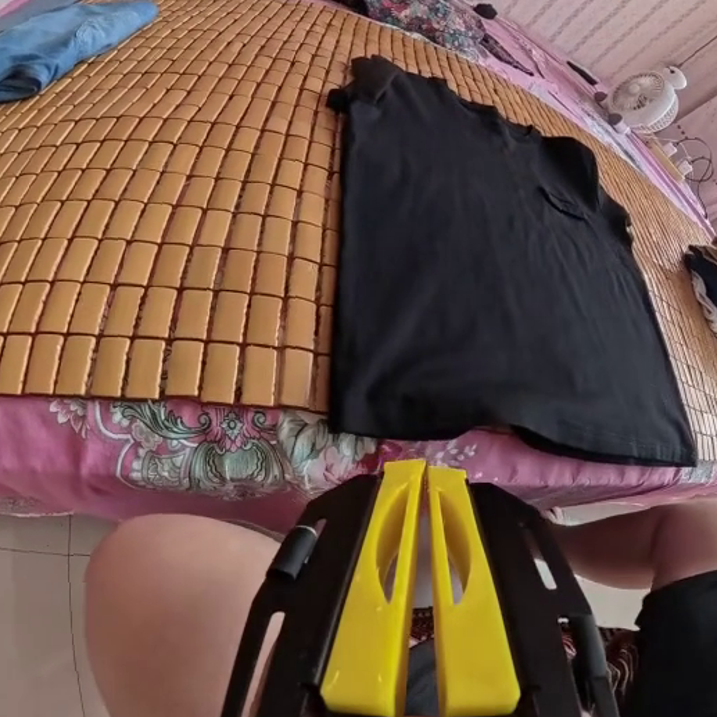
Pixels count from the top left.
Q1. The surface at 526,212 vs the surface at 530,640: how much deeper into the scene is the first in millimetres?
A1. 417

Q2. The surface at 548,455 vs the surface at 162,474: how much deeper into the scene is the first in millimetres?
A2. 83

Q3. What's the distance from my viewpoint to the surface at 244,284 in millimetres?
A3. 281

Q4. Say how far the surface at 244,284 is from the surface at 526,212. Give it in millimetres.
A4. 375

